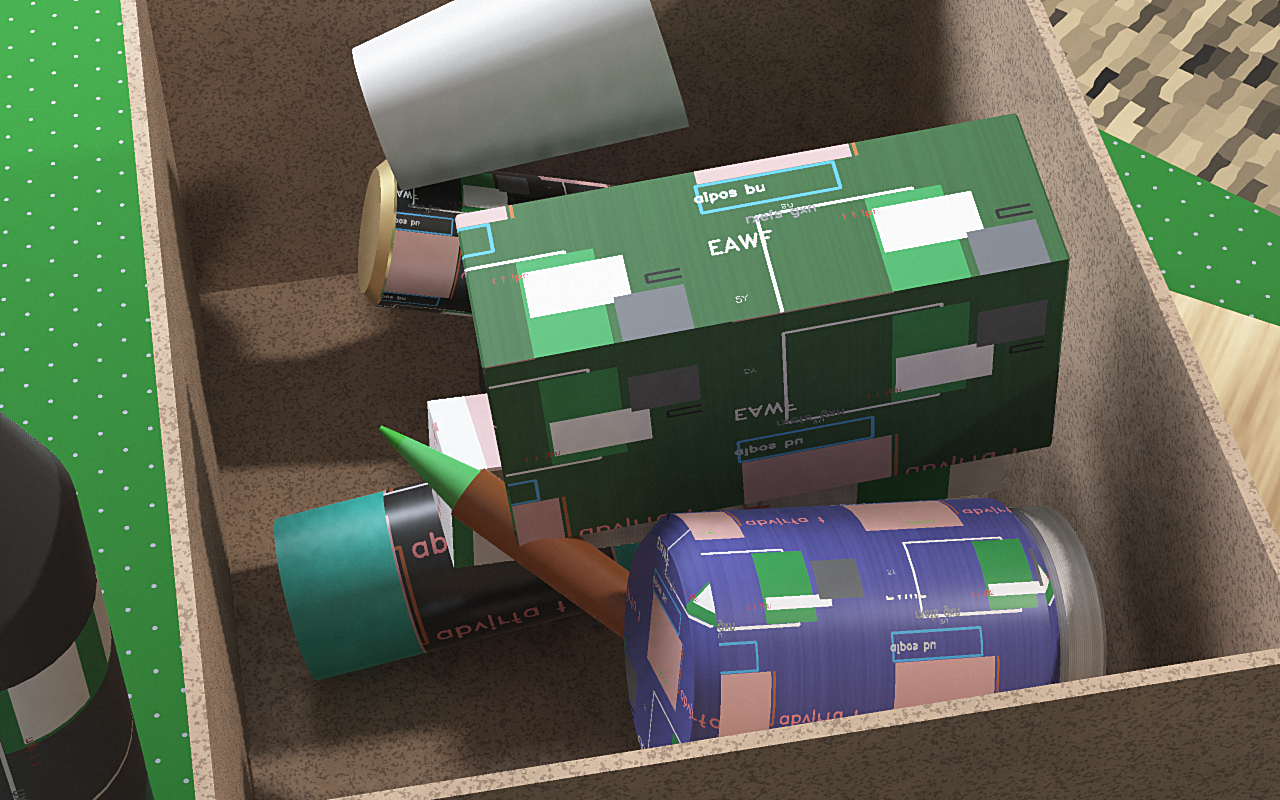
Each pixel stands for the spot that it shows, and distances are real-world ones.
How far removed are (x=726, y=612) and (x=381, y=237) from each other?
0.244 meters

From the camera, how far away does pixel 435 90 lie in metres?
0.870

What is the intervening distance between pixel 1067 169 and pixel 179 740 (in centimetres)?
37.3

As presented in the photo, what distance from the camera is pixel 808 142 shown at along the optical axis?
107.5 cm

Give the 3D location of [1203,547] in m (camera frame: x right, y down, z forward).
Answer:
(0.166, 0.043, 0.768)

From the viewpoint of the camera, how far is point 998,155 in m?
0.779

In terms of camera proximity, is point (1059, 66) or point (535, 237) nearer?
point (535, 237)

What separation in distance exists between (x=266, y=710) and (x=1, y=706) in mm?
176

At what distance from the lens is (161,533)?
99.7 centimetres

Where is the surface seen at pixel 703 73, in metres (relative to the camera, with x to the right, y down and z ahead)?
(0.025, -0.129, 1.035)

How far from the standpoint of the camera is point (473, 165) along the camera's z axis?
888 millimetres

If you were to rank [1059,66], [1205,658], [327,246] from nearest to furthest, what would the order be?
[1205,658] < [1059,66] < [327,246]

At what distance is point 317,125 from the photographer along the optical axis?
1.017 metres

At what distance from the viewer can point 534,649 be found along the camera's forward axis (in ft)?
3.146

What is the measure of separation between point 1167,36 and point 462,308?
1339 millimetres

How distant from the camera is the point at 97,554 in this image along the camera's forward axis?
991 millimetres
